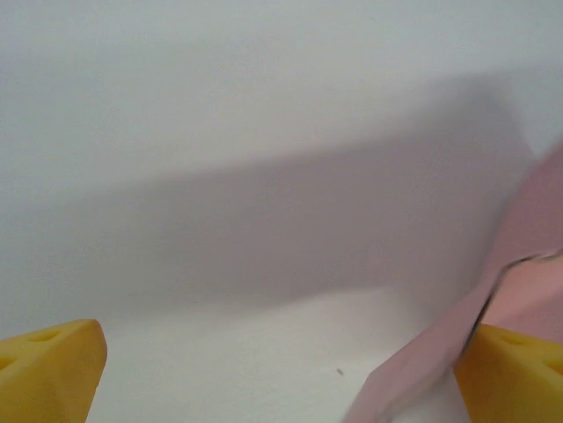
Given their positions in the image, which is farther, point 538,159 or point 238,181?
point 538,159

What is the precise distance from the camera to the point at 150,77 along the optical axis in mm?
278

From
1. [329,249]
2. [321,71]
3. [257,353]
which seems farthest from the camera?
[321,71]

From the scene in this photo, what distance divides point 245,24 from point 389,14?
147 mm

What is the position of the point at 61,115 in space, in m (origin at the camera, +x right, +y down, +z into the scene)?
(-0.163, -0.071, 0.255)

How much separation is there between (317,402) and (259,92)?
0.234m

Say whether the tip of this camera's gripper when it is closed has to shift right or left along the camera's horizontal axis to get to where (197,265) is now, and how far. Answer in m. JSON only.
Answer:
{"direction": "left", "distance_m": 0.057}

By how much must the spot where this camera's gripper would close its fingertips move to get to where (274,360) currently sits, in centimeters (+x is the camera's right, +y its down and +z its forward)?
(-0.5, 6.1, 12.6)

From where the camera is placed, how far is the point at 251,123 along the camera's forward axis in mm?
277

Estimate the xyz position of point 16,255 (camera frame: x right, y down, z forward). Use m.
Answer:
(-0.168, 0.028, 0.219)

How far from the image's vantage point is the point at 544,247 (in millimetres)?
269

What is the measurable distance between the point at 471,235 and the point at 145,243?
0.807 feet

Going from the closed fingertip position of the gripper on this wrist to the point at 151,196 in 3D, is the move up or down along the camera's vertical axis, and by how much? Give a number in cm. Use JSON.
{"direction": "up", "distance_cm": 4.5}

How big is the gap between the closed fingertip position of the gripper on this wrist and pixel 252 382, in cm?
14.1

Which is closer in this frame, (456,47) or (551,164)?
(551,164)

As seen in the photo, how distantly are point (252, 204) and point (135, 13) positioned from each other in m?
0.202

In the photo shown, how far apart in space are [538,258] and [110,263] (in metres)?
0.314

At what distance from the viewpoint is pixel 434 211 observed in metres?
0.274

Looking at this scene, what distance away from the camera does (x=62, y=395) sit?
77 millimetres

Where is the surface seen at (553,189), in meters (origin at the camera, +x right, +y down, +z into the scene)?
(0.236, -0.019, 0.293)

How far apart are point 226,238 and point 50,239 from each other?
11.5 centimetres

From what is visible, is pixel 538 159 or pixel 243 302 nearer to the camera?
pixel 243 302

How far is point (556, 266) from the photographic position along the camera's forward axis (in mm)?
263

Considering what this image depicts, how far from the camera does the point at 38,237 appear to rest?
224 mm

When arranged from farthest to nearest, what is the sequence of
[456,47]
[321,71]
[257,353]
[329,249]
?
1. [456,47]
2. [321,71]
3. [329,249]
4. [257,353]

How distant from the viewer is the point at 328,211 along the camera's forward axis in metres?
0.261

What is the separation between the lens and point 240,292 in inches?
9.10
